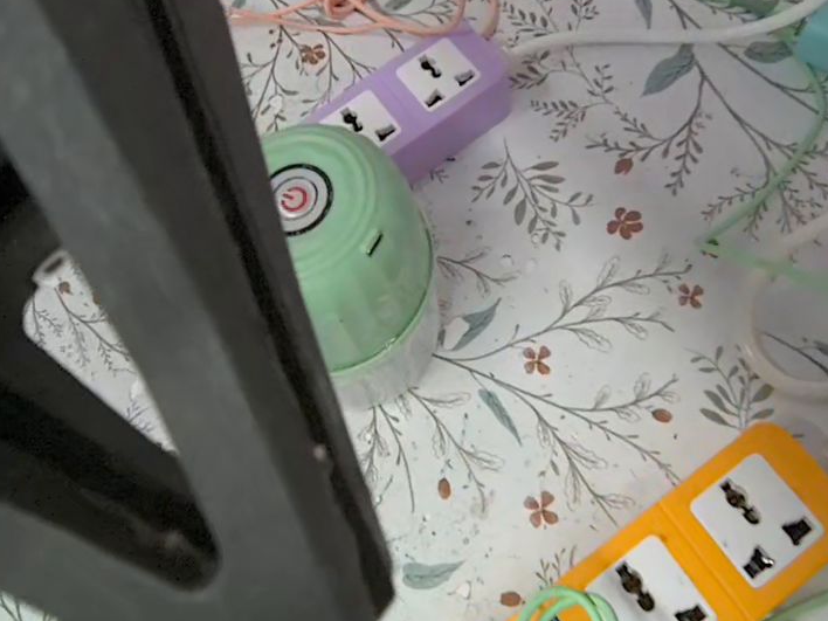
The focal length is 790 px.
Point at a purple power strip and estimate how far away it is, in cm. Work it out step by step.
Location: (427, 104)
Endpoints: (390, 62), (454, 155)
Size in pixels = sqrt((454 - 390)**2 + (155 - 62)**2) = 113 px
Physical size ~ 5.7 cm
Depth = focal length * physical size / size in pixels = 790 * 5.7 / 113 = 39.8 cm
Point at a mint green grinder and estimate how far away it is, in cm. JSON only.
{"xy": [357, 230], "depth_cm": 27.9}
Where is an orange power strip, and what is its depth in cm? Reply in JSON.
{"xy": [754, 523], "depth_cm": 28.8}
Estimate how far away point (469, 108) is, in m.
0.402
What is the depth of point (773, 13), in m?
0.424
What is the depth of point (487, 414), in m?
0.356
